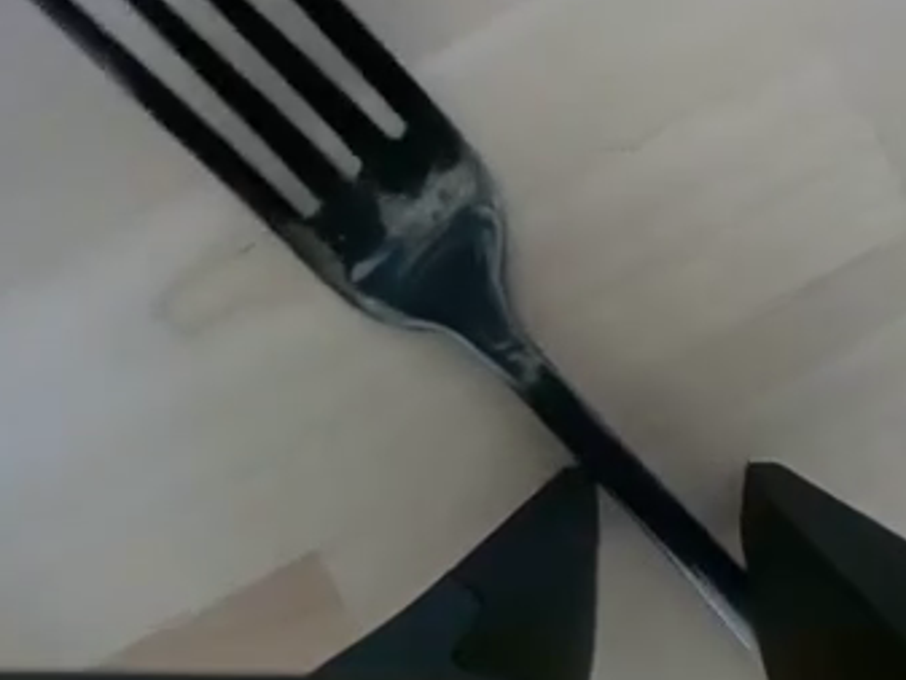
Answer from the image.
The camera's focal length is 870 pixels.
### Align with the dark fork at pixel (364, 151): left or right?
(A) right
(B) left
(B) left

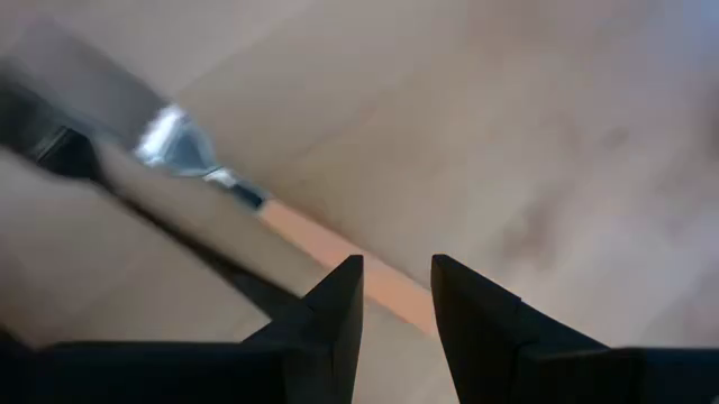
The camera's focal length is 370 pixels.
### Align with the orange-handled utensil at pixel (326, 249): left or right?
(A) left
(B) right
(A) left

